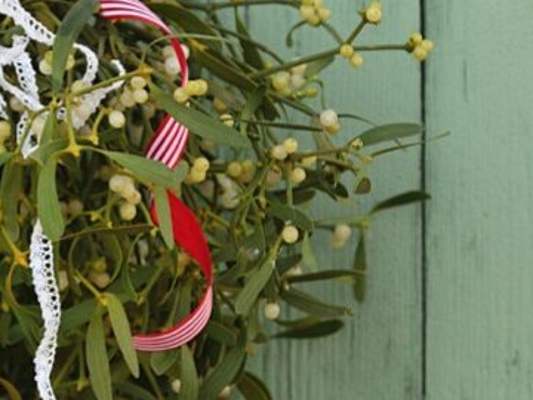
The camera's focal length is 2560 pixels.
Q1. Estimate depth: the red striped ribbon bow @ (117, 5).
Options: 412.4 centimetres | 767.6 centimetres | 119.1 centimetres | 221.6 centimetres
A1. 119.1 centimetres

Q2. What depth does the camera see the white lace ribbon @ (22, 92) at?
Options: 116.4 centimetres | 58.6 centimetres | 231.3 centimetres
A2. 116.4 centimetres

